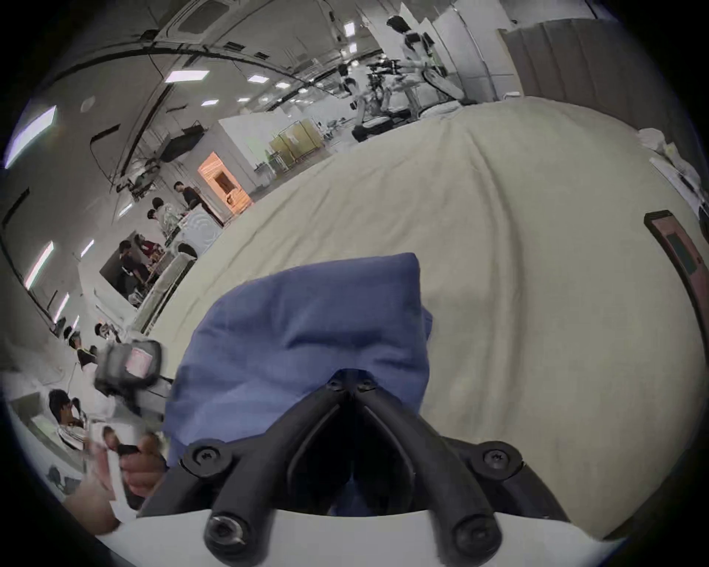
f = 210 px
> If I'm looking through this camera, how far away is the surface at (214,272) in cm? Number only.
50.0
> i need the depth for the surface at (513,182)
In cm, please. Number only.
17.4
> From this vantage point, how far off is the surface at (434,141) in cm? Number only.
38.3
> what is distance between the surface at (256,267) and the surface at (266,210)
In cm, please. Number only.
45.4
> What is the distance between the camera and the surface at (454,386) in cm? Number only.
9.7
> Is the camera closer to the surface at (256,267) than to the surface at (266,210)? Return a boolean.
true
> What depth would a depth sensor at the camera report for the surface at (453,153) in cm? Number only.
28.9
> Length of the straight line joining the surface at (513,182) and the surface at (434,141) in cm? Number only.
29.6
